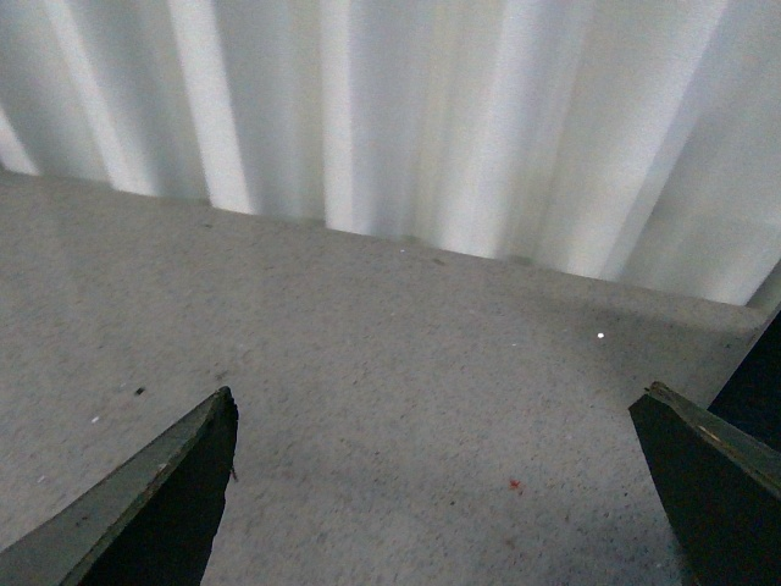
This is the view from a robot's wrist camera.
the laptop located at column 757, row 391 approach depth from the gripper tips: 6.3 inches.
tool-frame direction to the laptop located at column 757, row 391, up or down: Down.
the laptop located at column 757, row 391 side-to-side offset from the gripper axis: 8.9 inches right.
